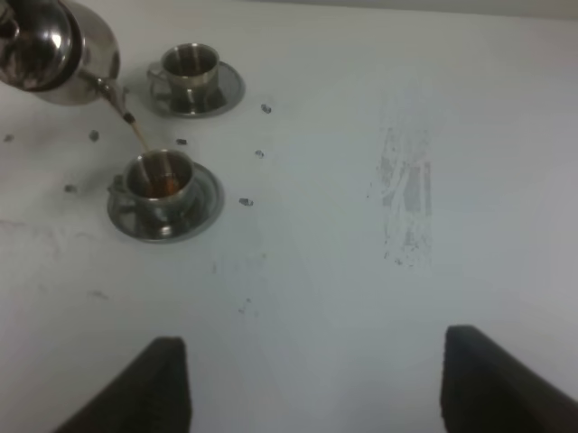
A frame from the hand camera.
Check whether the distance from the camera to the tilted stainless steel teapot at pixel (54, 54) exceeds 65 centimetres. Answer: no
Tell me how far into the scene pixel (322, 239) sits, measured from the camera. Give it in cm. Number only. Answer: 45.3
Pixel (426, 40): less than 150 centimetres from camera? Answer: yes
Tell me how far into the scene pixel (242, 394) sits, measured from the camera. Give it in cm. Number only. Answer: 36.7
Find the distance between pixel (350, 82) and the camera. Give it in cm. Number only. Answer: 59.2
